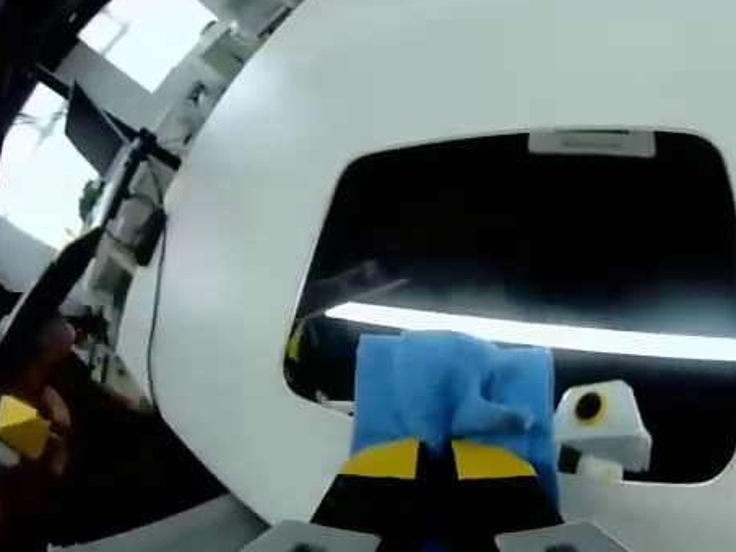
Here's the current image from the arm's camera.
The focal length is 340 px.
Between the cleaning cloth at pixel column 452, row 388 and point column 233, row 453, the one closer to the camera is the cleaning cloth at pixel column 452, row 388.
Point column 296, row 510 and the cleaning cloth at pixel column 452, row 388 sit about 14 cm from each other.
Out of point column 353, row 166 and point column 447, row 356, the one further from the camera is point column 353, row 166.
Point column 673, row 317 is at a depth of 9 cm.
Seen from the camera, point column 296, row 510 lies at a depth of 16 cm.
The distance between the lens and point column 218, row 224 is 34 cm.
The distance between the camera and point column 710, row 348 comes out to 7 cm.
